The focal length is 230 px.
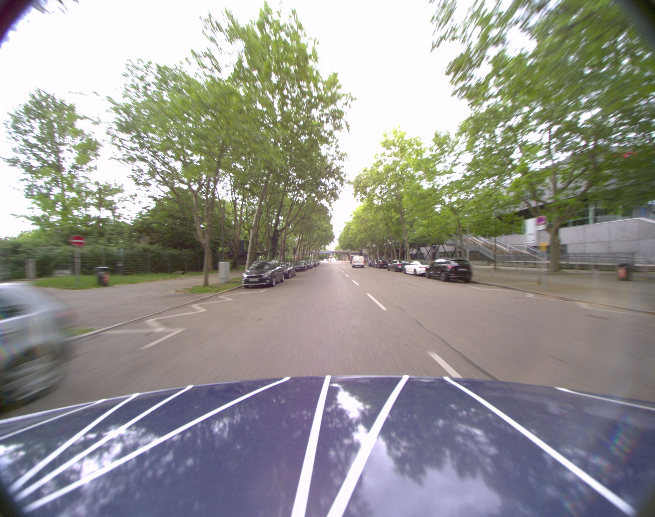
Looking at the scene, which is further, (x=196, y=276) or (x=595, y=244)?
(x=595, y=244)

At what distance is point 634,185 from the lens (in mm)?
14477

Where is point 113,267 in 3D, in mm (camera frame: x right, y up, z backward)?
(-15818, -493, -16872)

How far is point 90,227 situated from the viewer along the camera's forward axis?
20.3 meters

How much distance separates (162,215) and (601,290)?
3525 centimetres

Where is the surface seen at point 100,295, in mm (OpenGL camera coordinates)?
(-10750, -1611, -10830)

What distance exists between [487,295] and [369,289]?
498 centimetres

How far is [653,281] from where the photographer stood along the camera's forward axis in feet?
41.0

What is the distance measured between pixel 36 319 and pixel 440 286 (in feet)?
44.3

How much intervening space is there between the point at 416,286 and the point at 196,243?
25.4 metres

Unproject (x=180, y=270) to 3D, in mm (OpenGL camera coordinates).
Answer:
(-15314, -1000, -23707)

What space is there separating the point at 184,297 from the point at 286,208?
26.5 metres

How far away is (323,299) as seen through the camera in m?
9.14

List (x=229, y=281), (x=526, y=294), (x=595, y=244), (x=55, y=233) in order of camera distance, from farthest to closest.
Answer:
(x=595, y=244)
(x=55, y=233)
(x=229, y=281)
(x=526, y=294)

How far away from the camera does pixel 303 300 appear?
9326 millimetres

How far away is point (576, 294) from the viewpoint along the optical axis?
33.0 ft

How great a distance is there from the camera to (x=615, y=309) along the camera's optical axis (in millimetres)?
7744

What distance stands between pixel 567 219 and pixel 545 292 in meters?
12.7

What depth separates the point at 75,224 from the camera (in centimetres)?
2142

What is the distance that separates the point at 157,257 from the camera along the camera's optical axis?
20.9 m

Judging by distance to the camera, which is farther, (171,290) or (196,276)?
(196,276)

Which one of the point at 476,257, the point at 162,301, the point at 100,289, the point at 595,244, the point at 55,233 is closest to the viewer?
the point at 162,301

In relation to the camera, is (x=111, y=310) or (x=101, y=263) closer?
(x=111, y=310)
